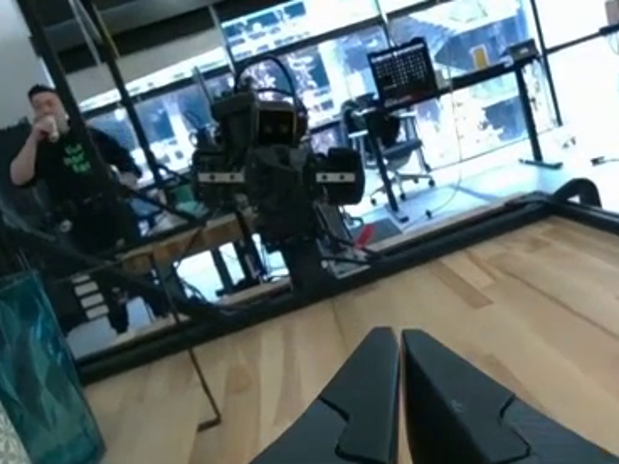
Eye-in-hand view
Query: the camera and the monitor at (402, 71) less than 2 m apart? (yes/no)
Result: No.
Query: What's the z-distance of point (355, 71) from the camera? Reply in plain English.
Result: About 4.51 m.
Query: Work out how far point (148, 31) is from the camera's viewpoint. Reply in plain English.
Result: Estimated at 4.51 m.
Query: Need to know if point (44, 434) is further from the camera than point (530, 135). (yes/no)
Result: No.
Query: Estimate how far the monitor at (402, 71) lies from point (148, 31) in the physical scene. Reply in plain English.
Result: About 2.02 m apart.
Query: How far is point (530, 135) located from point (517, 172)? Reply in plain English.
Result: Around 0.35 m, point to point.
